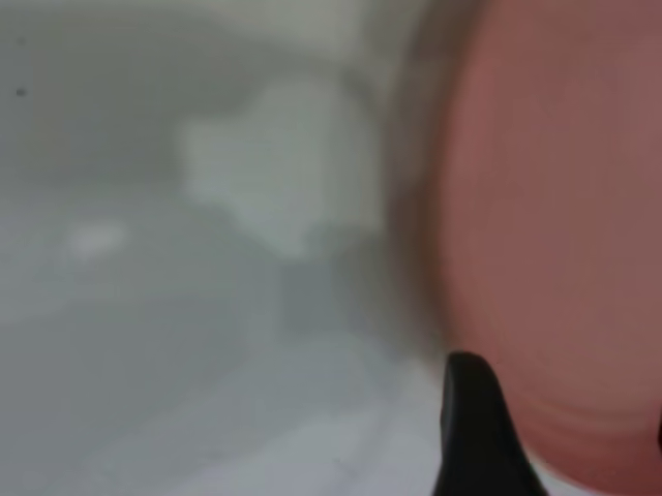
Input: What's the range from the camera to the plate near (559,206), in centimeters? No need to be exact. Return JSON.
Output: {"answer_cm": 21}
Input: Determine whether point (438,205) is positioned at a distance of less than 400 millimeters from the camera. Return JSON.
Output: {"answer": true}
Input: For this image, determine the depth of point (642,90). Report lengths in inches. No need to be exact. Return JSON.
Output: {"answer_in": 8}
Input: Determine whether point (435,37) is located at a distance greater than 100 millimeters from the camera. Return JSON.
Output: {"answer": true}
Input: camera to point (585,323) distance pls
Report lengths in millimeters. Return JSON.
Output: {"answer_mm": 221}
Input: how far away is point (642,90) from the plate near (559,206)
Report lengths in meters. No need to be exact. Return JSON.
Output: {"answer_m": 0.05}
